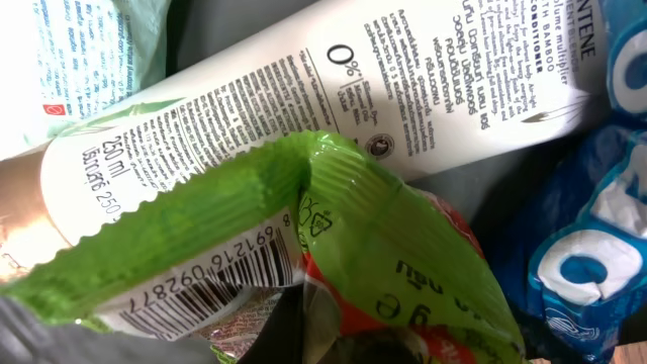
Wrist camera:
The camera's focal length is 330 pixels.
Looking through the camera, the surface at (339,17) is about 8.6 cm away.
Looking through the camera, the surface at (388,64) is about 8.7 cm away.
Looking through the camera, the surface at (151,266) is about 7.3 cm away.
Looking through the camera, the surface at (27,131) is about 10.9 cm away.
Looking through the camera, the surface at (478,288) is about 7.2 cm away.
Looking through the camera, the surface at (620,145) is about 8.5 cm away.
